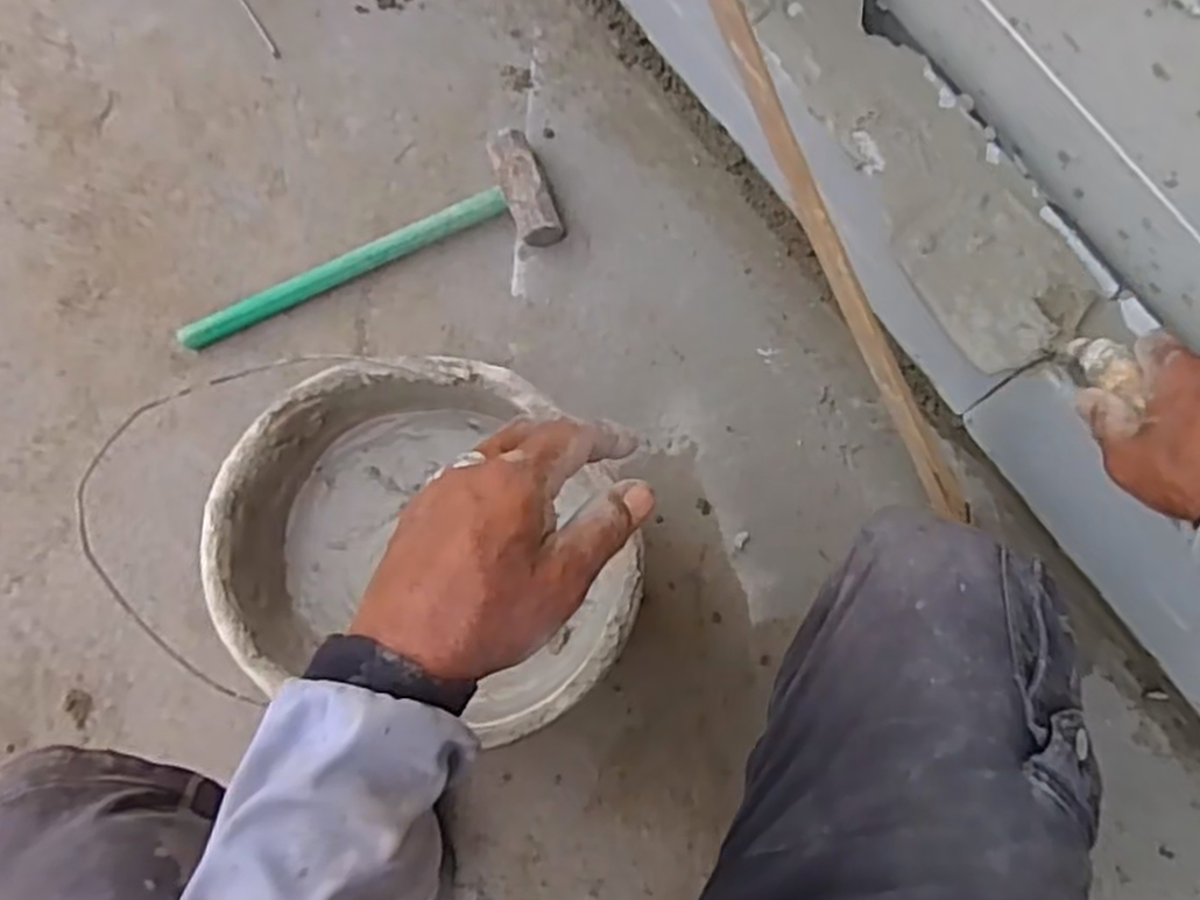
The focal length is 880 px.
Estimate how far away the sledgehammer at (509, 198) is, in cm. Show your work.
Edges: (176, 337), (564, 219)
Actual size across the view ≈ 36.8 cm
Size in pixels = √((564 − 176)² + (337 − 219)²) = 406 px
Distance = focal length × actual size / size in pixels = 880 × 36.8 / 406 = 79.8 cm
